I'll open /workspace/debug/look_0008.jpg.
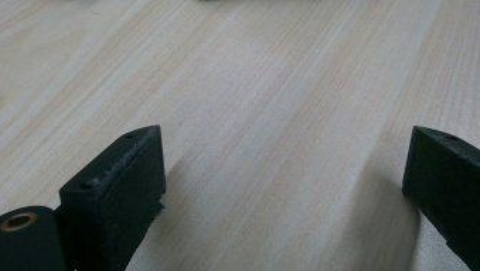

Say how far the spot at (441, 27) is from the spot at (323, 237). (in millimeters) about 109 millimetres
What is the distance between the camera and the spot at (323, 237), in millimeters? about 96 millimetres
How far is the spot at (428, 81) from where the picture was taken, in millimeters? about 119 millimetres
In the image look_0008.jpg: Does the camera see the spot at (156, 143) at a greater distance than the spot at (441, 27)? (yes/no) no
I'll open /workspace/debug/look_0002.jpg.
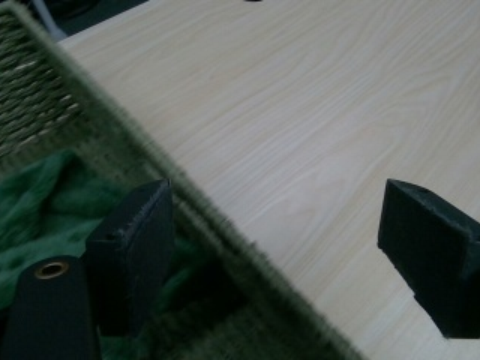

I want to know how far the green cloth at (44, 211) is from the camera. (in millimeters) about 246 millimetres
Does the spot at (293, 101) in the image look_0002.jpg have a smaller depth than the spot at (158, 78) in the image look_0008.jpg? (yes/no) no
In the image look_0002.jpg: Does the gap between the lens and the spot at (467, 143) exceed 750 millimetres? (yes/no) no
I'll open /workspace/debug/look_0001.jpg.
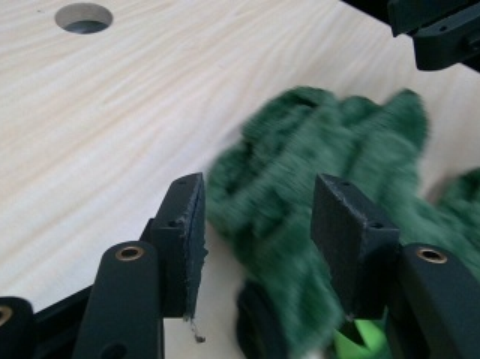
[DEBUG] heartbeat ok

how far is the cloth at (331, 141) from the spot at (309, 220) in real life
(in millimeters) about 46 millimetres
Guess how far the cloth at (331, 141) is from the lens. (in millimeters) about 170 millimetres
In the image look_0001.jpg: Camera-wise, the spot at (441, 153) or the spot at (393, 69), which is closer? the spot at (441, 153)
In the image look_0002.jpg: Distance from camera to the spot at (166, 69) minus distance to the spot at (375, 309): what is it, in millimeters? about 143 millimetres
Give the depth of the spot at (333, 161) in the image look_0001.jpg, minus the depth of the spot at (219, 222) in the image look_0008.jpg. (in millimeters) 67 millimetres
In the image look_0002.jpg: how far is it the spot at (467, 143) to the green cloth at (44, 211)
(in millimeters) about 376 millimetres
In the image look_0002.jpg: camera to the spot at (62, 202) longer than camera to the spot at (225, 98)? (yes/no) no
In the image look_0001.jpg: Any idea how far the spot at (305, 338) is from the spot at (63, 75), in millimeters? about 251 millimetres
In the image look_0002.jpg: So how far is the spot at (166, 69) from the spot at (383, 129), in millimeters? about 244 millimetres
